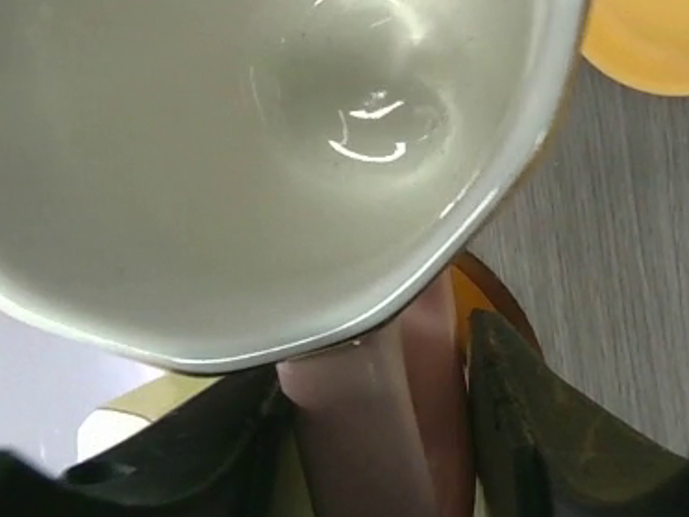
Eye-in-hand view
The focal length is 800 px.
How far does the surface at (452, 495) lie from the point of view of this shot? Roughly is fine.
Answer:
approx. 10 centimetres
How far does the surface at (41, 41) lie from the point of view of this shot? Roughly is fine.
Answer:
approx. 10 centimetres
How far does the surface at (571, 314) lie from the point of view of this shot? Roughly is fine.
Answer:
approx. 26 centimetres
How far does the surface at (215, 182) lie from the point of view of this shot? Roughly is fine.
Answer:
approx. 11 centimetres
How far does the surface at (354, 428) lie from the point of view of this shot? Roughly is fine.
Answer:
approx. 10 centimetres
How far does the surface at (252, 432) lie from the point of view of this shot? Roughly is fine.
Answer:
approx. 9 centimetres
